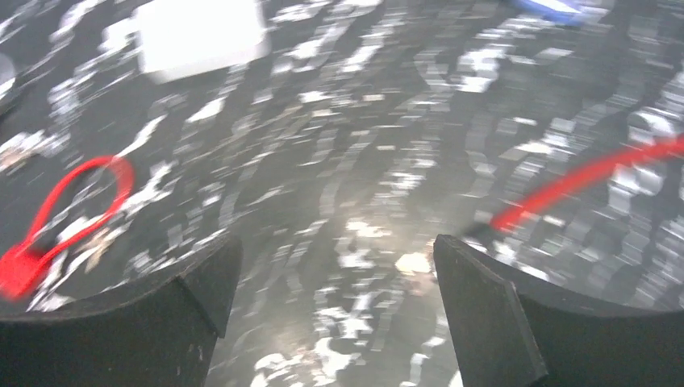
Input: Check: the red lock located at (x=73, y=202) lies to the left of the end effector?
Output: yes
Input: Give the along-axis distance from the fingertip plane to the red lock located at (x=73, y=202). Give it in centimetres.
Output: 12 centimetres
